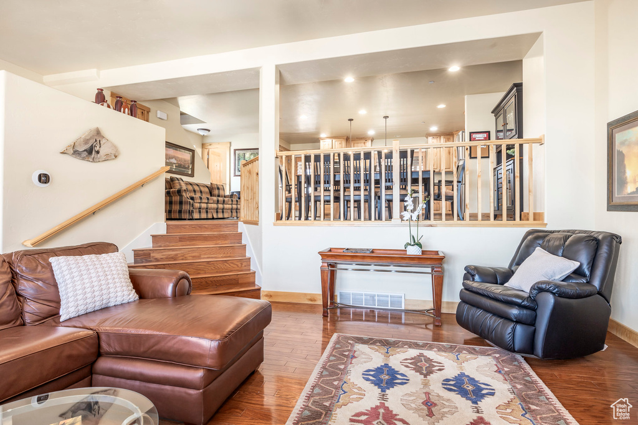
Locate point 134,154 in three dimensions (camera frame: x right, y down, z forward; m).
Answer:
(-2.33, -0.73, 4.03)

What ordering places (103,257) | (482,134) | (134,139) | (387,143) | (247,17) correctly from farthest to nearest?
(387,143)
(482,134)
(134,139)
(247,17)
(103,257)

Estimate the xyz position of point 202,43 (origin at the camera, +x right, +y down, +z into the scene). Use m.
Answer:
(-1.44, -2.10, 3.95)

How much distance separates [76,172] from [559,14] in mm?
5254

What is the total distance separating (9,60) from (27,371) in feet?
16.5

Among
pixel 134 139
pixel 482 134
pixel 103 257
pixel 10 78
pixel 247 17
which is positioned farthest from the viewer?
pixel 482 134

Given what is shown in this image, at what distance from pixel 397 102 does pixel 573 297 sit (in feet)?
16.1

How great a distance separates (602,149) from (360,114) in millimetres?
4623

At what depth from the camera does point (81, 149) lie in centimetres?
335

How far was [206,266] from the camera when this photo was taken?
12.9ft

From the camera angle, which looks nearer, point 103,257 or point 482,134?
point 103,257

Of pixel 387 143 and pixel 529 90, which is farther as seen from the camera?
pixel 387 143

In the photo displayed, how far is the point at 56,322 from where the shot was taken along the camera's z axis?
1.87 metres

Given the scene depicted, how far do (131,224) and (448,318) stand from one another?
3867 mm

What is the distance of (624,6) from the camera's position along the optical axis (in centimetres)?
271

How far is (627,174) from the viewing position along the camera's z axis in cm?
263

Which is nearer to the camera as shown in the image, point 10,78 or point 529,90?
point 10,78

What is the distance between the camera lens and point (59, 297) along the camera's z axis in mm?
2004

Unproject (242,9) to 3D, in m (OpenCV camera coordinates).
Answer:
(-0.78, -2.09, 3.28)

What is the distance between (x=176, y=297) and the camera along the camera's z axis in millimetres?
2252

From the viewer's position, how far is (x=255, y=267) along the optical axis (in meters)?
4.20

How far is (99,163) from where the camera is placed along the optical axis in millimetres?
3572

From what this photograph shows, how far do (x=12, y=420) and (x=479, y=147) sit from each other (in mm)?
3922
